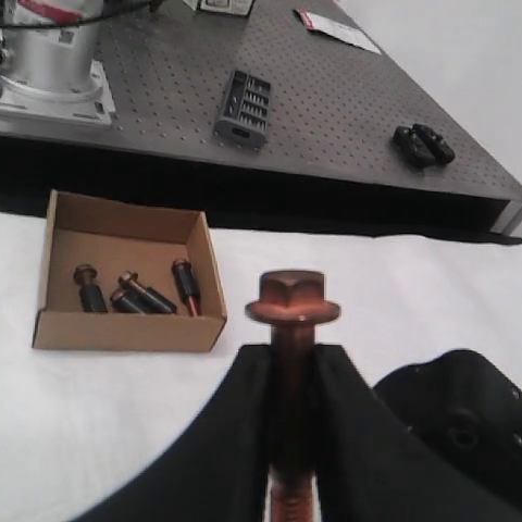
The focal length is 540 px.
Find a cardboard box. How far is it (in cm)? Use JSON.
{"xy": [115, 236], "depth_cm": 56.2}
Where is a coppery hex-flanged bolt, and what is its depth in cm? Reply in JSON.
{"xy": [291, 305], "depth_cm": 10.9}
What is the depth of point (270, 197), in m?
0.723
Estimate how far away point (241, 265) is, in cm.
61.1
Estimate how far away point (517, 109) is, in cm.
102.0
